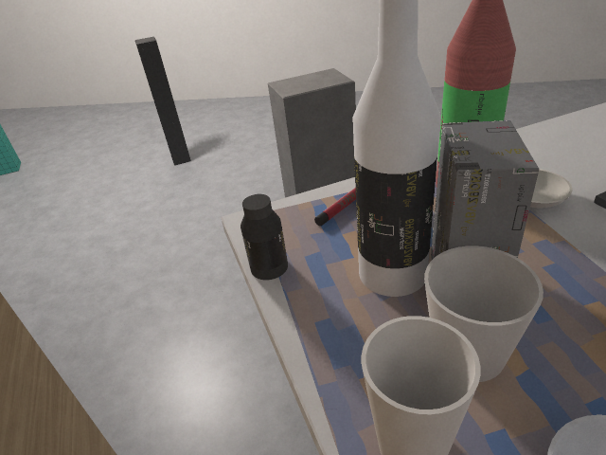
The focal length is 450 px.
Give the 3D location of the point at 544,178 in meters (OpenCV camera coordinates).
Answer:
(0.327, -0.066, 0.599)

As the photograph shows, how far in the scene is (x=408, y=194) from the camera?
1.307 feet

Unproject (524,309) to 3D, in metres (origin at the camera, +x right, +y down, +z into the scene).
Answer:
(0.183, 0.068, 0.368)

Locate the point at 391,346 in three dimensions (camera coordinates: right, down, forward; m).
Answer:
(0.064, 0.085, 0.322)

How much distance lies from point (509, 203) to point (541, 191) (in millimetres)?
270

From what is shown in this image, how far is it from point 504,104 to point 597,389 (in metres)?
0.324

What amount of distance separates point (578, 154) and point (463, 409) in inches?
21.72

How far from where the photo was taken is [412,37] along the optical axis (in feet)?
1.124

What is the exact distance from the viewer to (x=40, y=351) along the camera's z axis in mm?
650

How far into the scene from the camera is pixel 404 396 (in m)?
0.353

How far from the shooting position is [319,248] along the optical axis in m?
0.551

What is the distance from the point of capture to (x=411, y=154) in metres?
0.374

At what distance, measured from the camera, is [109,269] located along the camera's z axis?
1886 millimetres

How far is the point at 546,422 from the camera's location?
1.153ft

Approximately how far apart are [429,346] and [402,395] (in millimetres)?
58

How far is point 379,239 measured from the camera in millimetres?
435

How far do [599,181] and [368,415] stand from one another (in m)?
0.473

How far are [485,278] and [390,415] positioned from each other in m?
0.181
